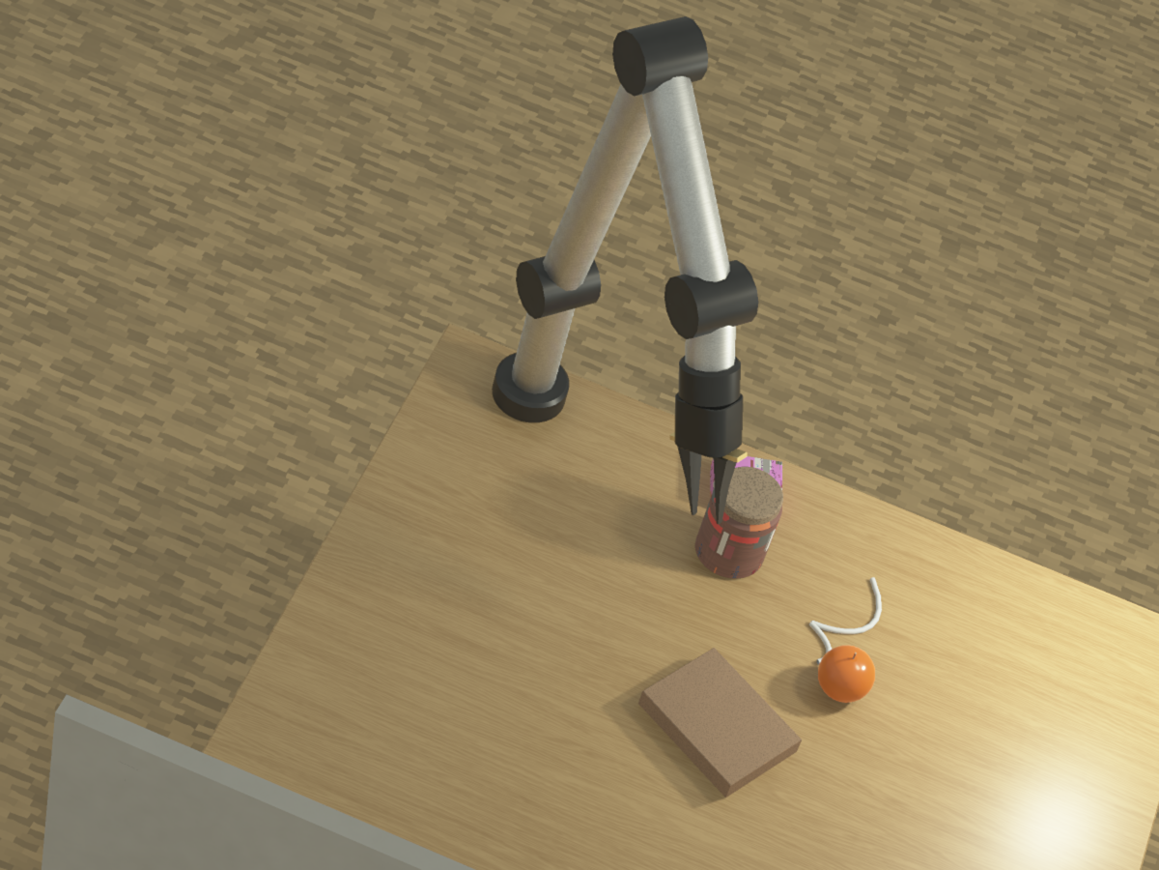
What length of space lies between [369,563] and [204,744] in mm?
662

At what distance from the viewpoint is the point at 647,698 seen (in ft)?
10.280

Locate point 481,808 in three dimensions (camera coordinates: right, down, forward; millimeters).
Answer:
(-102, 390, 3029)

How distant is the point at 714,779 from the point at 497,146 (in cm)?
171.6

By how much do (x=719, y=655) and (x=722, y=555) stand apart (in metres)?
0.129

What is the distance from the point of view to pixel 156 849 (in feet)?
8.049

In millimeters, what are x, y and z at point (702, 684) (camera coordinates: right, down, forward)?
(134, 272, 3155)

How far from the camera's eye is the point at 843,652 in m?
3.179

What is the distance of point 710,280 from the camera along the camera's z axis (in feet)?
9.677

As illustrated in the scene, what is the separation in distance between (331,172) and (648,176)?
1.665 feet

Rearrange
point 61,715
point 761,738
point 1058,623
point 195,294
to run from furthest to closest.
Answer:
1. point 195,294
2. point 1058,623
3. point 761,738
4. point 61,715

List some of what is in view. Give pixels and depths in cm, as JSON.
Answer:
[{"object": "box", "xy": [720, 722], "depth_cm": 312.7}]

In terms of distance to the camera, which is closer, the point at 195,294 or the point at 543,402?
the point at 543,402

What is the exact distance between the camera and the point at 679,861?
3.033 metres

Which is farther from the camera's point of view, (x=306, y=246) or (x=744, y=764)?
(x=306, y=246)

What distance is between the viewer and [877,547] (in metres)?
3.360

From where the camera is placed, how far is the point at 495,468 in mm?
3330

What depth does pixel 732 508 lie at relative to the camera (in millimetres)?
3207
